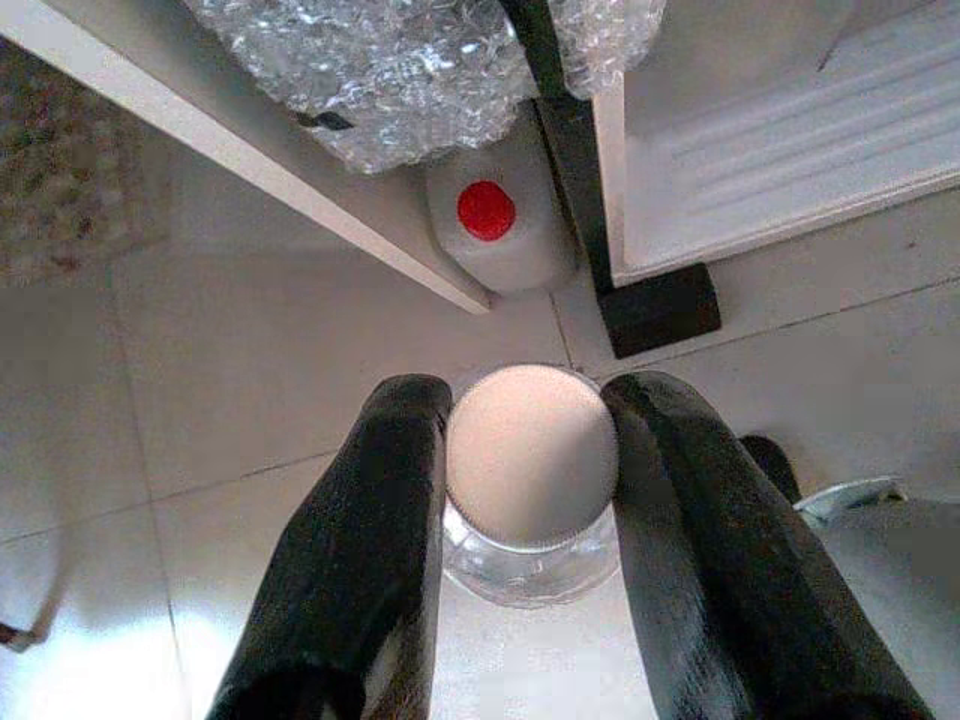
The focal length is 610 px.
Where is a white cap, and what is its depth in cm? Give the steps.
Pixel: (531, 438)
Edges: (532, 365), (532, 548)
Apparent size = 548 - 365 = 183 px
Physical size ~ 2.7 cm
Distance = focal length * physical size / apparent size = 610 * 2.7 / 183 = 9.0 cm
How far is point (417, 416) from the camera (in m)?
0.085
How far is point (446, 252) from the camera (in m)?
0.525
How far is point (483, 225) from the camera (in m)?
0.457
